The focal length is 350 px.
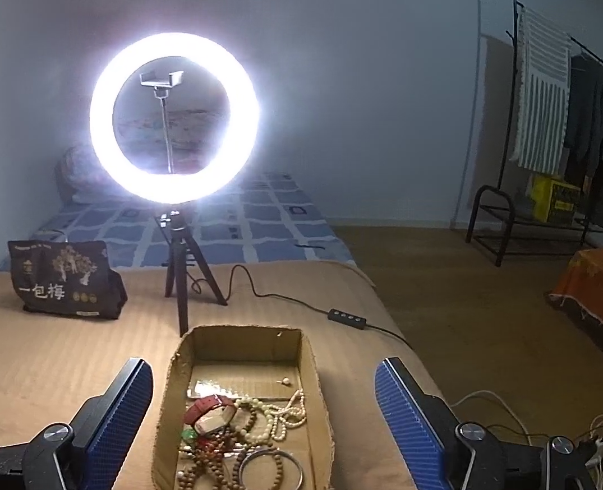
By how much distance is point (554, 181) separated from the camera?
64.62 inches

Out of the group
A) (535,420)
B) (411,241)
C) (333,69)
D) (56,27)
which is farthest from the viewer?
(411,241)

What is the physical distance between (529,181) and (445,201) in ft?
2.006

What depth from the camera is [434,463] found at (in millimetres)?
69

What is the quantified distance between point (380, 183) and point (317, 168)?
385 mm

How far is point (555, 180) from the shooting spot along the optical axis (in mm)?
1654

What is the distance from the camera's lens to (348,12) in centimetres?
150.9

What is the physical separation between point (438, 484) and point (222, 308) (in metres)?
0.578

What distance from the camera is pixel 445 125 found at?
1.865m

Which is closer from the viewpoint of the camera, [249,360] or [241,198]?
[249,360]

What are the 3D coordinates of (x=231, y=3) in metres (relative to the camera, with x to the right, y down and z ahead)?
(-0.306, -1.206, 1.381)

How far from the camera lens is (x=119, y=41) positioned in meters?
1.315

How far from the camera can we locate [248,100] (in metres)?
0.436

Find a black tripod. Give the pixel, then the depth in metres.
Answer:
(178,257), 0.529 metres

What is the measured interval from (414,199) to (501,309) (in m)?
0.932

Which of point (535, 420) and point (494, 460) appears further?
point (535, 420)

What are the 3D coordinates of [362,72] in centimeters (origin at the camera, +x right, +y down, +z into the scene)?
(34.4, -92.4, 166.5)

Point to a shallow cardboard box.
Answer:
(311, 346)

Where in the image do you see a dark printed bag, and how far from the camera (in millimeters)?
(63, 278), 509 millimeters

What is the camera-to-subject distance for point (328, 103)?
67.35 inches
